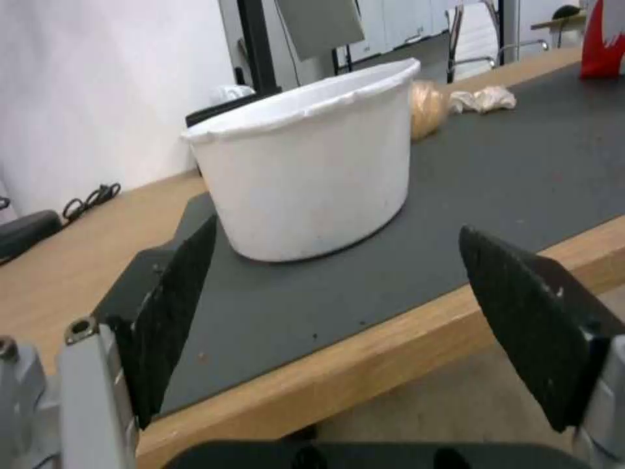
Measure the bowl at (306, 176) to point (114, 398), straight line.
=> About 0.18 m apart.
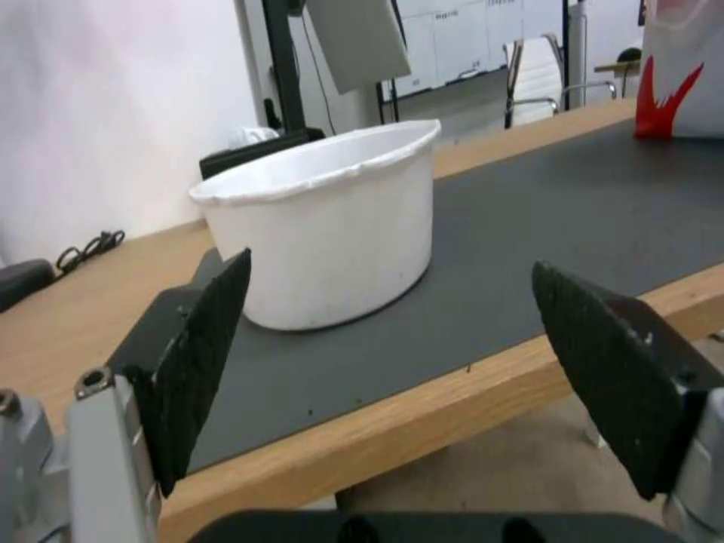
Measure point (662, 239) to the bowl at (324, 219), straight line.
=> About 0.27 m apart.
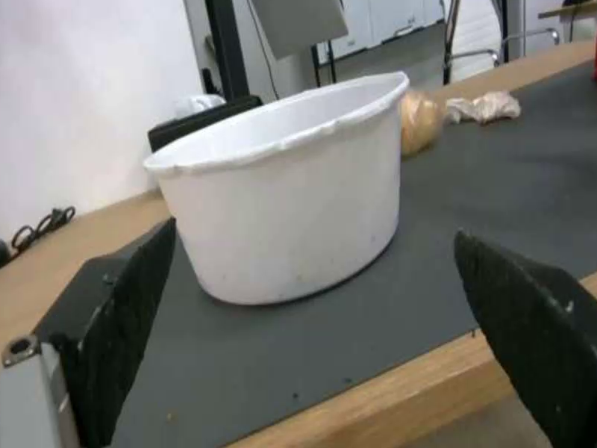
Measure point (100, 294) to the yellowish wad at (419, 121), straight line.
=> About 0.44 m apart.
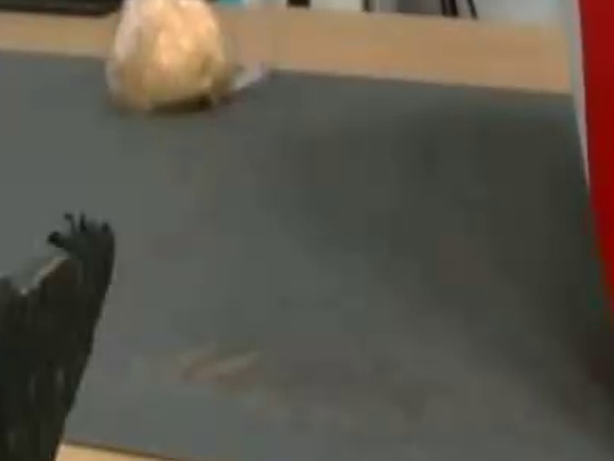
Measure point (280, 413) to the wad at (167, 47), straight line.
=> About 0.29 m apart.
